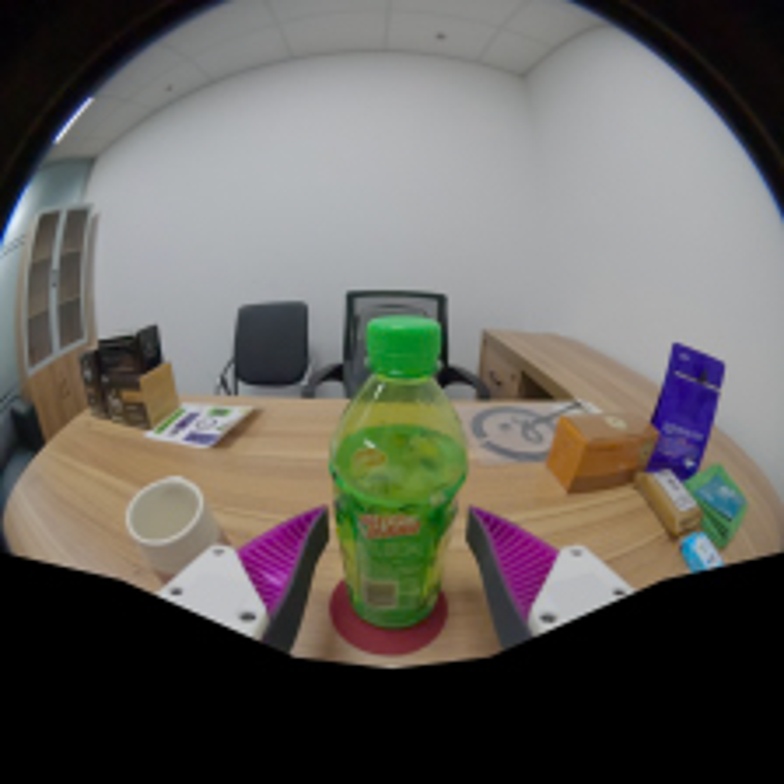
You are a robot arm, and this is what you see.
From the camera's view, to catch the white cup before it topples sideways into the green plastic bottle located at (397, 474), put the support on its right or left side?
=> Right.
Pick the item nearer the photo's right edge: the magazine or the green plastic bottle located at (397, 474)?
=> The green plastic bottle.
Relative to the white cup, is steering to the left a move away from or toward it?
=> Toward.
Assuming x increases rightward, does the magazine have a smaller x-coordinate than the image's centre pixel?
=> Yes.
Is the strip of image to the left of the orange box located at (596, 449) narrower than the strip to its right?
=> No.
